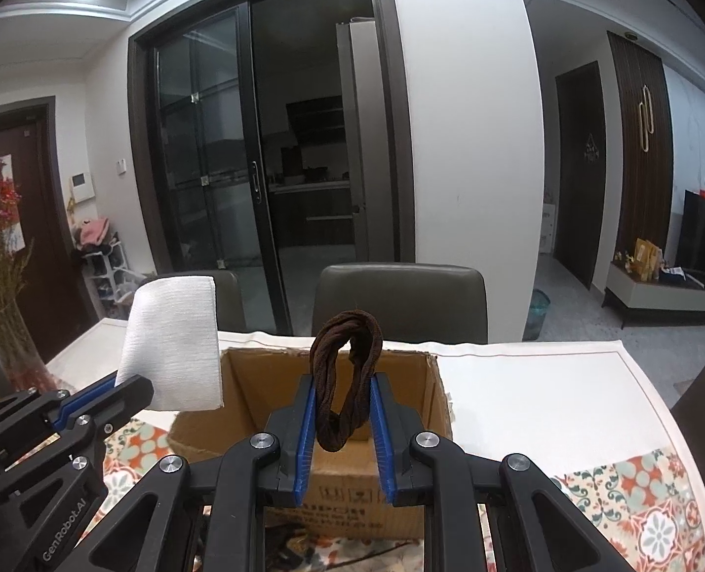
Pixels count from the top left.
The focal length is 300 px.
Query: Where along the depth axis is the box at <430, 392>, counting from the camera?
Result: I'd estimate 28.4 centimeters.
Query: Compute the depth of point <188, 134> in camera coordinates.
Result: 138.4 centimeters or so.
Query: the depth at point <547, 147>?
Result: It's about 269.7 centimeters away.
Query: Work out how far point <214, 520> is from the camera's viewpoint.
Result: It's roughly 4.4 centimeters from the lens.
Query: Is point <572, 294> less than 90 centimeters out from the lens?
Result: No.
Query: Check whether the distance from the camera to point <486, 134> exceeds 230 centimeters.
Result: No.
